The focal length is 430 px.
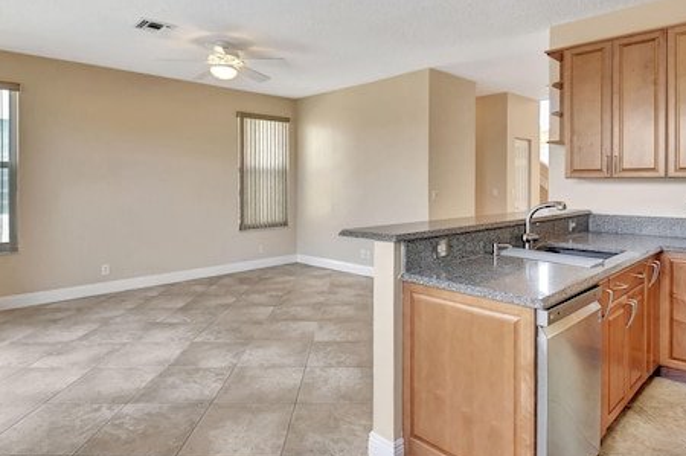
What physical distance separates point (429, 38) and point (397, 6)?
2.86 ft

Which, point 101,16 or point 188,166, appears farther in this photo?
point 188,166

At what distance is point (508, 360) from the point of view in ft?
5.42

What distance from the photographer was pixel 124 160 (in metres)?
5.45

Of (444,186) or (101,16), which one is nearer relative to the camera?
(101,16)

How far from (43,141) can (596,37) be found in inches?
224

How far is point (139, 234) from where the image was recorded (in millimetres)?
5662

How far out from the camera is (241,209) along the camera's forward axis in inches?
262

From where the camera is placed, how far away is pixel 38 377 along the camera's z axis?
10.3 ft

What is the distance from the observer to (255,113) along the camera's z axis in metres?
6.68

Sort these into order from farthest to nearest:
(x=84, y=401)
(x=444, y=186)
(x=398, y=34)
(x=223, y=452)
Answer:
1. (x=444, y=186)
2. (x=398, y=34)
3. (x=84, y=401)
4. (x=223, y=452)

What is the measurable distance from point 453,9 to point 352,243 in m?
3.70

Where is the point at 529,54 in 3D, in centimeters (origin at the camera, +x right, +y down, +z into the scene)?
(208, -194, 459)

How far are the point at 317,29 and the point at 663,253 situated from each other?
3.30m

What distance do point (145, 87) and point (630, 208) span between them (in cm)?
562

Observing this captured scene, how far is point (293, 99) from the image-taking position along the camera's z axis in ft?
23.4

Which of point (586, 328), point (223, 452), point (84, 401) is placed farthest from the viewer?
point (84, 401)

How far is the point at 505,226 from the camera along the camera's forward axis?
8.31ft

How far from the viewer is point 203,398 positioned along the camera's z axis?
2.80 metres

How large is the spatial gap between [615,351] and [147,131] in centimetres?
555

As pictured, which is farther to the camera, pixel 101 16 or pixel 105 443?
pixel 101 16

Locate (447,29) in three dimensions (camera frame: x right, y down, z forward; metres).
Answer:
(0.98, -1.86, 3.86)

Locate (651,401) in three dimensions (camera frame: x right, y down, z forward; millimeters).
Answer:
(1898, 1058, 2649)
